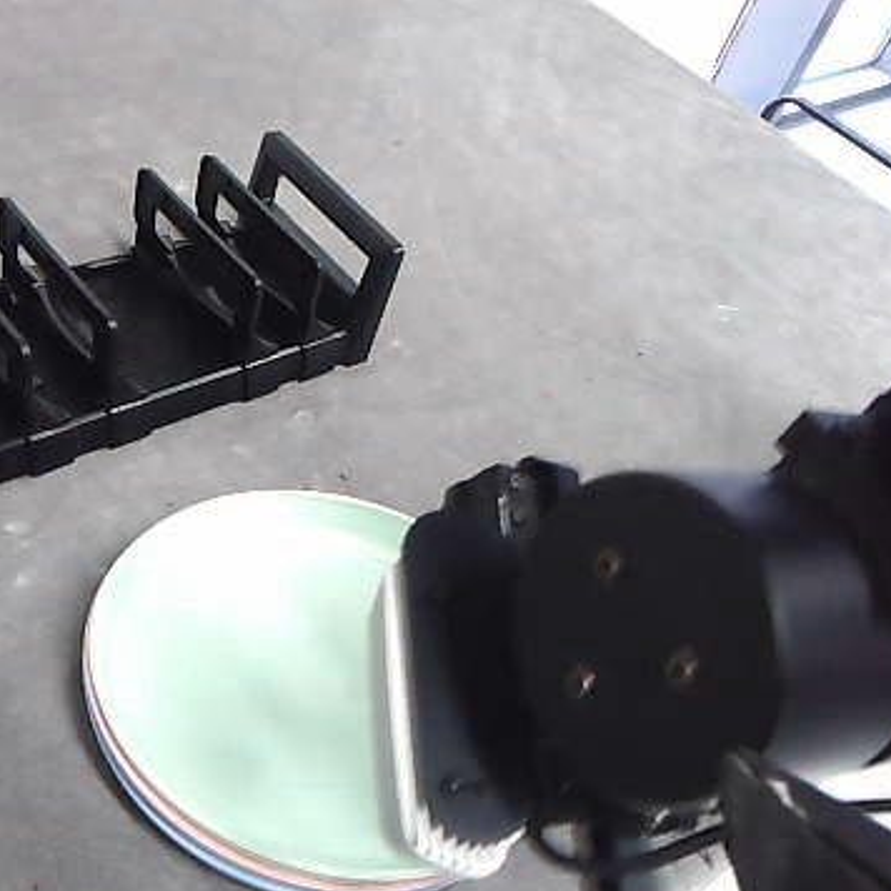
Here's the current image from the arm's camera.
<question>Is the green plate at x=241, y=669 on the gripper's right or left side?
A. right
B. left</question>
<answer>B. left</answer>
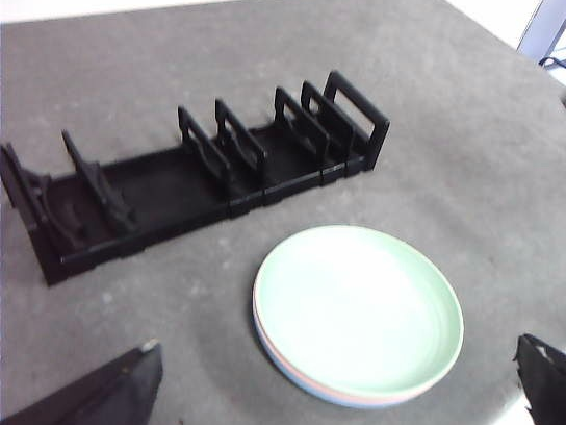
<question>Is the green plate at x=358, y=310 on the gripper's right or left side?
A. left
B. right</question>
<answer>B. right</answer>
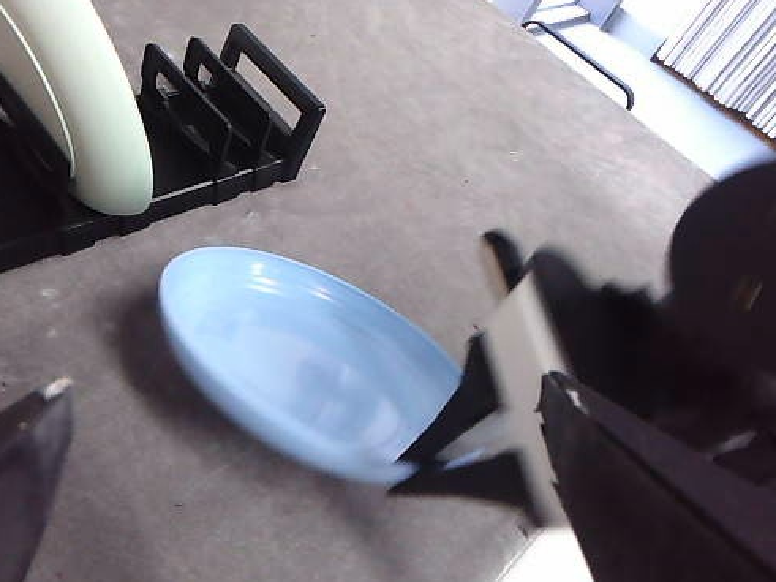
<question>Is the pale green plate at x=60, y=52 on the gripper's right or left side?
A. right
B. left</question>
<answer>B. left</answer>
